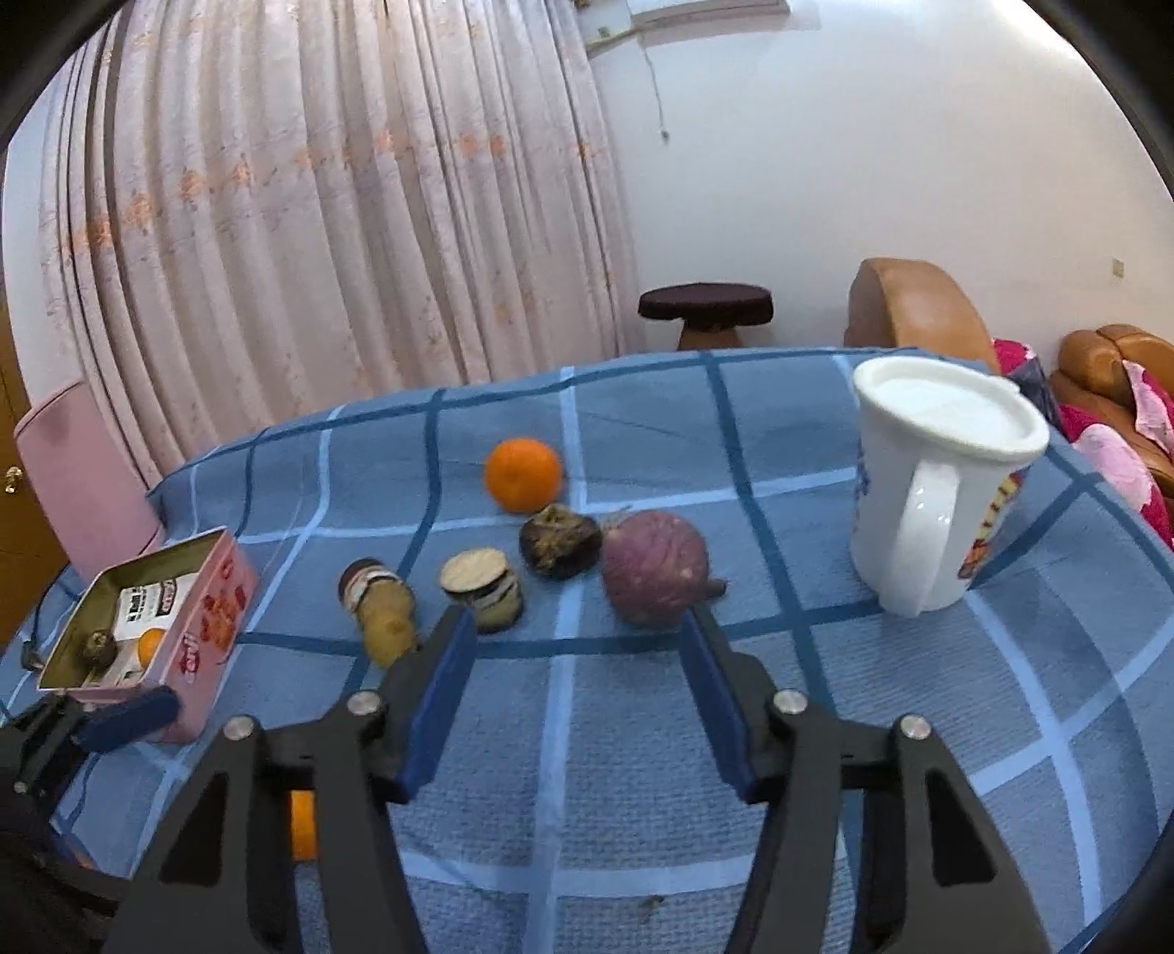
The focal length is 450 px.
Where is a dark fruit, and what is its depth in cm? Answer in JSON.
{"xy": [560, 541], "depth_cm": 22.3}
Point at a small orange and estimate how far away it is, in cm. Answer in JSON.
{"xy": [523, 472], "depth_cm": 26.9}
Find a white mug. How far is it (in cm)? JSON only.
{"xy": [947, 435], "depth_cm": 11.6}
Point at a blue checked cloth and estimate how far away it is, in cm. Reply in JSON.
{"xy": [577, 800], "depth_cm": 13.2}
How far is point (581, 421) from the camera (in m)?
0.30
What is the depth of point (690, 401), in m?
0.29
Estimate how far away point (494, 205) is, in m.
1.41
